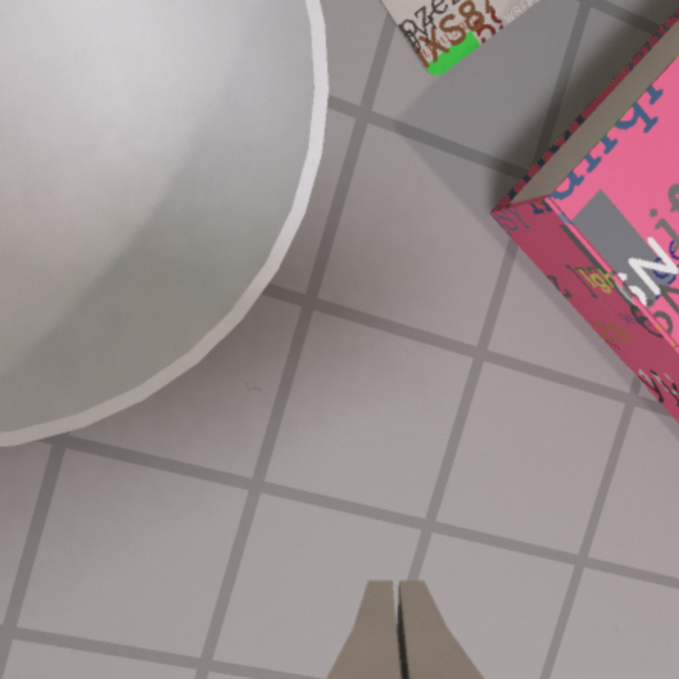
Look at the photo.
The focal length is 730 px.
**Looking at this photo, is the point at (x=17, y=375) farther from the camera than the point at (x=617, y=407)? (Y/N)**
N.

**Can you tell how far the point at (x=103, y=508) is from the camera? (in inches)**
7.3 inches.

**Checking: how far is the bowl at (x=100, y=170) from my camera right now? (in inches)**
6.9 inches.

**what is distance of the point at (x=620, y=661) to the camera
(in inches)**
8.7 inches.

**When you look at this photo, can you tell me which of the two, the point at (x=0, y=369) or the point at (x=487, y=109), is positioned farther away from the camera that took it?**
The point at (x=487, y=109).

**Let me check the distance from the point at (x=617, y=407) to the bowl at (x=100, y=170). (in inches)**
6.1 inches.

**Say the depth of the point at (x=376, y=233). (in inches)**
7.7 inches.

